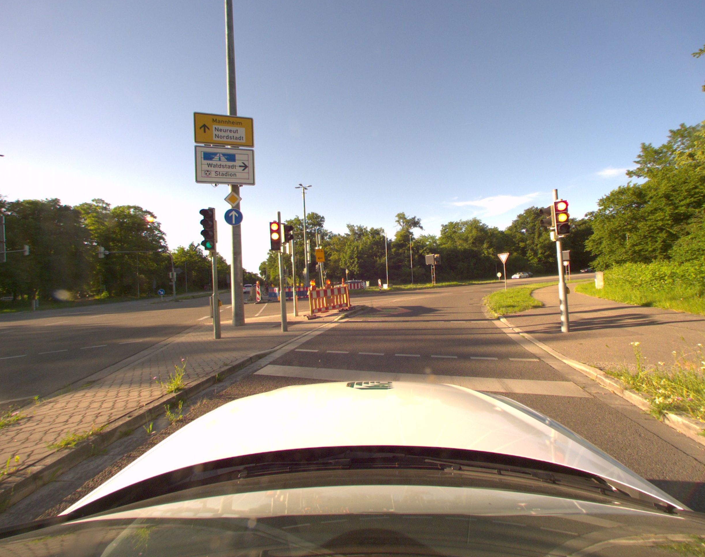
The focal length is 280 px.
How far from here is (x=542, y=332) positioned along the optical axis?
22.4 ft

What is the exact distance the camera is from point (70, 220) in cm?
4739

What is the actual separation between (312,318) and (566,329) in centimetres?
784

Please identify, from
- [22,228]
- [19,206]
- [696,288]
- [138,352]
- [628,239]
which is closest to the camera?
[138,352]

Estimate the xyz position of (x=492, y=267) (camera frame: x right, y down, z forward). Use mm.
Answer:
(37745, -2986, 73365)

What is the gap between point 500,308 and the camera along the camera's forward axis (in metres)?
10.8

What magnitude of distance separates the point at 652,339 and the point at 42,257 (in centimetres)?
6304

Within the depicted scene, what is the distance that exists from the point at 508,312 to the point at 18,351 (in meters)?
14.4

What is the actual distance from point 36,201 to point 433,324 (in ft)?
229

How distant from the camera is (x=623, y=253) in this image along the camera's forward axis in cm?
1984

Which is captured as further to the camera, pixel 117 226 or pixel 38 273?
pixel 117 226

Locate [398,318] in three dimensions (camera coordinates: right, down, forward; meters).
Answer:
(1.69, 1.42, 10.07)

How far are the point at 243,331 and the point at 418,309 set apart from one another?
738 cm

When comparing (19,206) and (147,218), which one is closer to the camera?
(19,206)

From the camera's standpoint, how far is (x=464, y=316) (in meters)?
10.2

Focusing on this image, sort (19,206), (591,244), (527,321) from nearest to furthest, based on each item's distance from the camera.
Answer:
(527,321) < (591,244) < (19,206)

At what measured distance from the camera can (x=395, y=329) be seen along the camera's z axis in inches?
321

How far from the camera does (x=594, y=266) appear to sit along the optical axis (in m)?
23.1

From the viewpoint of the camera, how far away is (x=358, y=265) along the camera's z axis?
54.3 metres

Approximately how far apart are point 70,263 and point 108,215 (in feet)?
45.4

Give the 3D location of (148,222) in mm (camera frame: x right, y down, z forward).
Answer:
(-49021, -13479, 70014)

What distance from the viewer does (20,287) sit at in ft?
128
